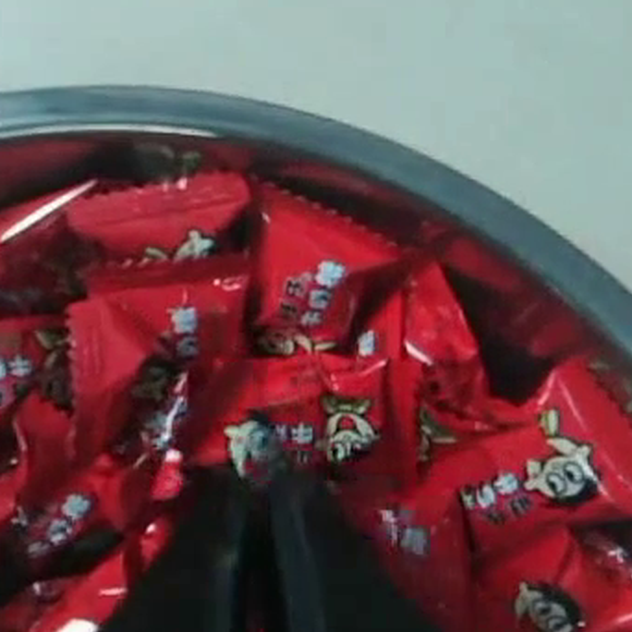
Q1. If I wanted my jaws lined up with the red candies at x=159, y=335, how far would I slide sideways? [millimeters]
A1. 17 left

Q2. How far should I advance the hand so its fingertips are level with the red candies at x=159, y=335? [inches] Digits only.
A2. 1.7

